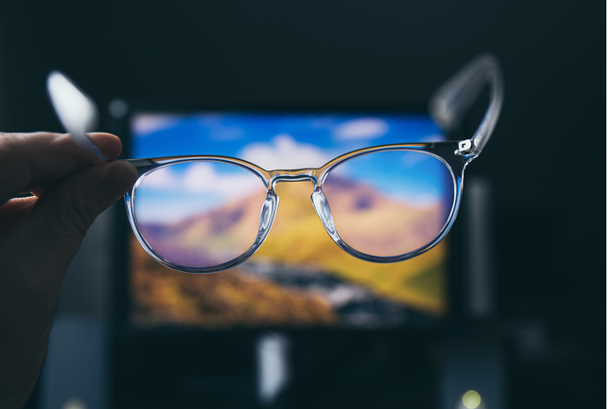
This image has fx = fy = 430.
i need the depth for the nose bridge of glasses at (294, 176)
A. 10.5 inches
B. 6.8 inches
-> B
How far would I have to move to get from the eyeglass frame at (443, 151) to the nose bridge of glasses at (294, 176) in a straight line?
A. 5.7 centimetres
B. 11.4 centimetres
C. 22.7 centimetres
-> A
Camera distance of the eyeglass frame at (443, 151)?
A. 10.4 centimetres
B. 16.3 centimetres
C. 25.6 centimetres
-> B
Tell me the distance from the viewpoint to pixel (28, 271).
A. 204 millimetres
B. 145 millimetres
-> B
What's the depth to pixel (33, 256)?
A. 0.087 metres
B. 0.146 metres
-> B
